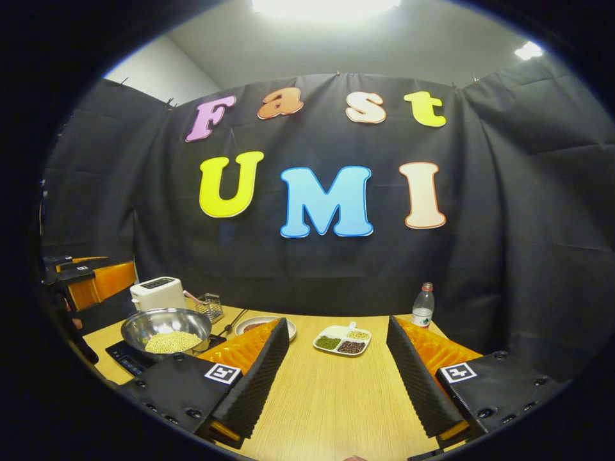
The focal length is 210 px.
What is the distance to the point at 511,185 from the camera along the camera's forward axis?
0.48 m

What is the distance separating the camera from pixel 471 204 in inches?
25.39

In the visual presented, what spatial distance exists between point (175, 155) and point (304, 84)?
83.5 cm

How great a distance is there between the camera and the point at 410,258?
723mm

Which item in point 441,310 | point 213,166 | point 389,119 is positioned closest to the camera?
point 441,310

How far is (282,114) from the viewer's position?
2.800ft

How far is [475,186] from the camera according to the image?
0.64m

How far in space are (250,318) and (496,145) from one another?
51.23 inches

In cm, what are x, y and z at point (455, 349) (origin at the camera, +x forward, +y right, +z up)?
(7.4, 7.9, -7.6)

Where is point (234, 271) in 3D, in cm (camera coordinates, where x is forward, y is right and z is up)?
(86.7, -33.2, -20.1)

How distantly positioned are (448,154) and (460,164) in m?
0.07

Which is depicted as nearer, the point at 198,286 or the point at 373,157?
the point at 373,157

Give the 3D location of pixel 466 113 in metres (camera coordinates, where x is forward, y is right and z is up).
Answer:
(0.651, 0.769, 0.702)

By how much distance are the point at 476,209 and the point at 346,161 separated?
0.59 m

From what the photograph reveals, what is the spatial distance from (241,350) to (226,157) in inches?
38.94

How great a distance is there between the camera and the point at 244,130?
0.88m

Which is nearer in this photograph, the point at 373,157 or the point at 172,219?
the point at 373,157

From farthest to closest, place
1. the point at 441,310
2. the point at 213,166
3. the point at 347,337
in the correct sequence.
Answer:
1. the point at 213,166
2. the point at 441,310
3. the point at 347,337

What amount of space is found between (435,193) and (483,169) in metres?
0.29

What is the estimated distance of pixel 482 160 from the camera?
0.61 metres

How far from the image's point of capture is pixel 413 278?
0.72 metres

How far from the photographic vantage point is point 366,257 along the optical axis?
0.76 meters
